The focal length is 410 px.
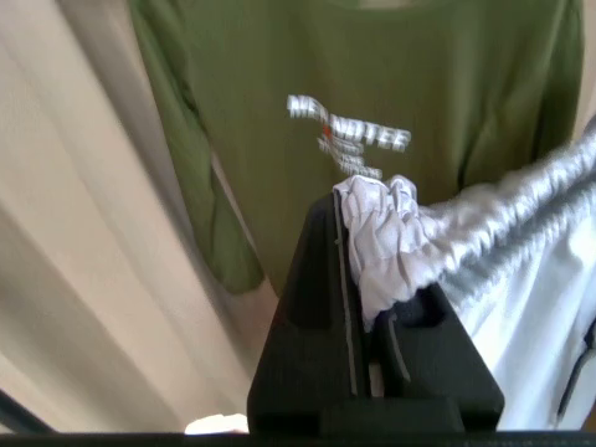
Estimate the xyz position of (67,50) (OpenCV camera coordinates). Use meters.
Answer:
(-0.216, -0.163, 0.390)

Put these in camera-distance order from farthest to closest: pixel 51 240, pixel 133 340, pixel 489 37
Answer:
pixel 133 340
pixel 51 240
pixel 489 37

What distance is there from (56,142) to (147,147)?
0.334ft

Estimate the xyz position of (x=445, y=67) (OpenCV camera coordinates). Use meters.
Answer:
(0.132, -0.140, 0.354)

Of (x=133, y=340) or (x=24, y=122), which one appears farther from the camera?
(x=133, y=340)

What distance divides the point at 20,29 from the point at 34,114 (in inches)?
5.03

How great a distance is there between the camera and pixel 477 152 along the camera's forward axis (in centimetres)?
39.1

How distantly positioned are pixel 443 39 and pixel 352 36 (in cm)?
8.1

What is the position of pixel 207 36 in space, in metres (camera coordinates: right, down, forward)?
(-0.092, -0.193, 0.422)

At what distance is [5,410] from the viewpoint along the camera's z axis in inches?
17.06

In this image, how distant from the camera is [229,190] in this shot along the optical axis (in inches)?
22.82

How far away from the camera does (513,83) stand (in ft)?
1.11

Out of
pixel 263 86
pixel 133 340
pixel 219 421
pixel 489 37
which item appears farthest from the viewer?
pixel 219 421

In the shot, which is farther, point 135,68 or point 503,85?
point 135,68

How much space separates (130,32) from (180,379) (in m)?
0.68

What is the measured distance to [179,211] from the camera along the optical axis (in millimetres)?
595

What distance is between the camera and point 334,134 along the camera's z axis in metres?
0.44

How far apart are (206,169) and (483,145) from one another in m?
0.34

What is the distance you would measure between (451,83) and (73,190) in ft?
1.57

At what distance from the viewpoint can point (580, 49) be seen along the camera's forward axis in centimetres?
31.0

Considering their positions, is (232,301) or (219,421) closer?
(232,301)

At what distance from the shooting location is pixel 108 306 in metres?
0.69

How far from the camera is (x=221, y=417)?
992 millimetres
